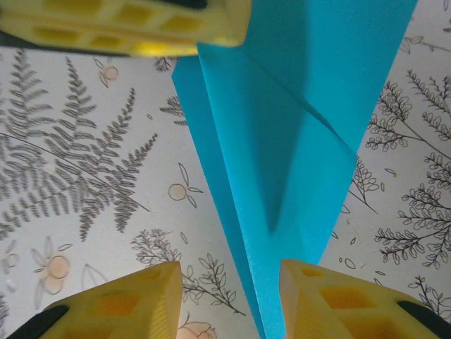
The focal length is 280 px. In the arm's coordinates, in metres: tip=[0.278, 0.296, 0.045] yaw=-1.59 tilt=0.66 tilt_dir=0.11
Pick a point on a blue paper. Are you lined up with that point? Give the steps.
Blue paper: pixel (292, 198)
Going straight down, the gripper lands at: (236, 264)
Error right in the picture ~ 0.024 m
Error up in the picture ~ 0.027 m
Picture right, in the arm's axes = (cos(yaw), sin(yaw)) = (cos(-1.59), sin(-1.59)) = (-0.019, -1.000)
Picture up, in the arm's axes = (-sin(yaw), cos(yaw)) = (1.000, -0.019)
Move = error right * picture right + error up * picture up = 0.024 * (-0.019, -1.000) + 0.027 * (1.000, -0.019) = (0.027, -0.025) m
Goal = tip + move = (0.278, 0.296) + (0.027, -0.025) = (0.305, 0.271) m
Distance to move = sqrt(0.027**2 + (-0.025)**2) = 0.037 m
Lined up (within 0.02 m)? 0.037 >= 0.02, so no
